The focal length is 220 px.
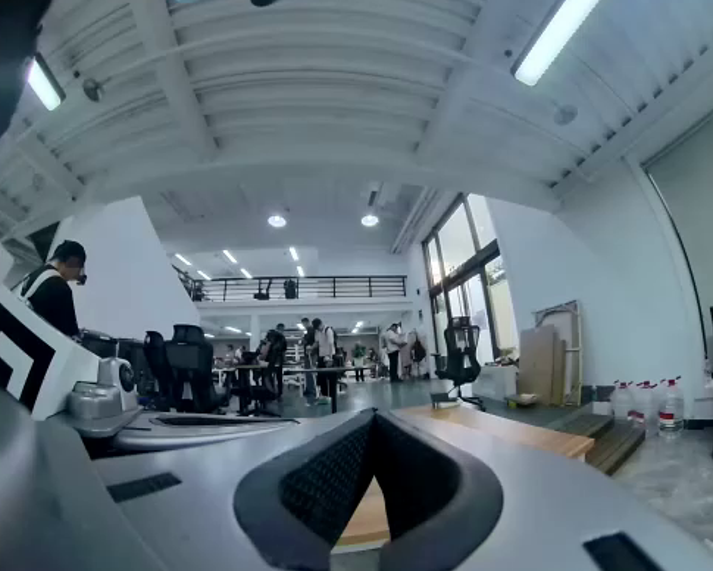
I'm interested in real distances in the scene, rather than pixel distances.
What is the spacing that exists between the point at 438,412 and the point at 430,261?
5.882 m

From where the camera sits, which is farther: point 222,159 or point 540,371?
point 540,371

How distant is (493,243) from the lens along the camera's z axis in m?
3.692

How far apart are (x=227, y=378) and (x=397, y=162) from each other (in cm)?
259.2

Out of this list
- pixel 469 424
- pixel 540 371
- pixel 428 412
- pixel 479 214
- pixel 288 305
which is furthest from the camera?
pixel 288 305

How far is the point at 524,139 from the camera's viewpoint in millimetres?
1551

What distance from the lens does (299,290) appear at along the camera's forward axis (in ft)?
22.230

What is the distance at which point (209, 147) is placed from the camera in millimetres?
1525

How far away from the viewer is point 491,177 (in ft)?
6.358

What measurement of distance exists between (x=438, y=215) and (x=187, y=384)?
6191 millimetres

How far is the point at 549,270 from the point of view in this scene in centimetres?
225.7

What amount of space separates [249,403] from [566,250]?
462.9cm

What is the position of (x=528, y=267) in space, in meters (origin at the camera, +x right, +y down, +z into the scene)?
(2.412, -0.302, 2.607)

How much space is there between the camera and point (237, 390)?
7.831 ft

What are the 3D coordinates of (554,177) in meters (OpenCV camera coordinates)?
(2.316, -1.358, 1.928)

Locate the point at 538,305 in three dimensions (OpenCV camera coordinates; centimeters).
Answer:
(243.7, 23.0, 240.3)

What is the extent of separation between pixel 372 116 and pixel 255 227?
588.0cm

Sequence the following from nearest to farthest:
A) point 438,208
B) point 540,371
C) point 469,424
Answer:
1. point 469,424
2. point 540,371
3. point 438,208

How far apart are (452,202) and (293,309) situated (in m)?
5.238

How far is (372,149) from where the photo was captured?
69.86 inches

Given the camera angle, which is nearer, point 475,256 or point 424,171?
point 424,171

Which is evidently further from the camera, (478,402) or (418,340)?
(418,340)

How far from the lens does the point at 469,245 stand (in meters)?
4.491
